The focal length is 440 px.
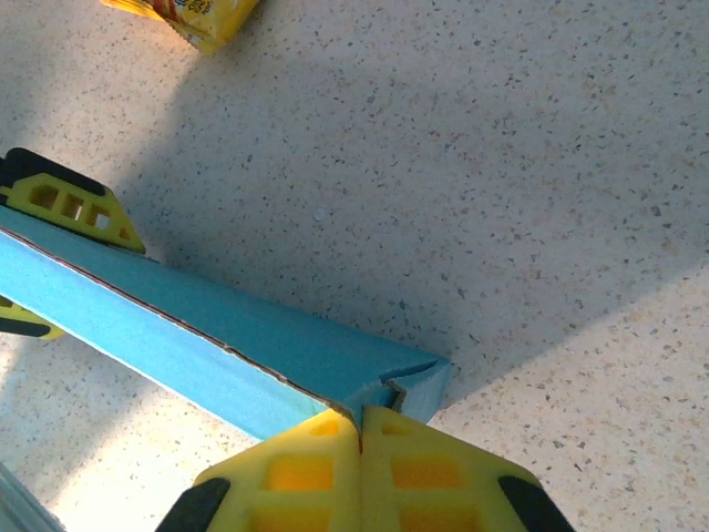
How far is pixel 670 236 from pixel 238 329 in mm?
186

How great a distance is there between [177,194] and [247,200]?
59 mm

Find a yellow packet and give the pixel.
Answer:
(188,13)

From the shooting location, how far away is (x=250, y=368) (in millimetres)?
97

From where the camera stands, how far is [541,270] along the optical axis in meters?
0.206

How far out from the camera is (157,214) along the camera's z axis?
0.302 metres

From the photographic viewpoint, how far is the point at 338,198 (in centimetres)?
25.0

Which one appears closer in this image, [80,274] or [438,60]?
[80,274]

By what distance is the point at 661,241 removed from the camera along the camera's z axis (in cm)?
18.9

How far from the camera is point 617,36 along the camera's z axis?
202 millimetres

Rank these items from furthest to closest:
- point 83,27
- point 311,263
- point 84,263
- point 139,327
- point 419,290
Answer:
point 83,27 > point 311,263 > point 419,290 > point 84,263 > point 139,327

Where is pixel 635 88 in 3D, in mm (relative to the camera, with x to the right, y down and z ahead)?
(128, -84, 197)

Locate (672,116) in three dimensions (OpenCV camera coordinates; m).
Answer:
(0.141, -0.068, 0.191)

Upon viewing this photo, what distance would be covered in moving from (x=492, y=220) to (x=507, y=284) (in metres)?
0.033

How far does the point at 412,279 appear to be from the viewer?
230mm

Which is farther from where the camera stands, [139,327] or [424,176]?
[424,176]

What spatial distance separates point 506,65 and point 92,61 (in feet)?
1.045

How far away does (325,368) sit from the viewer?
0.331 feet
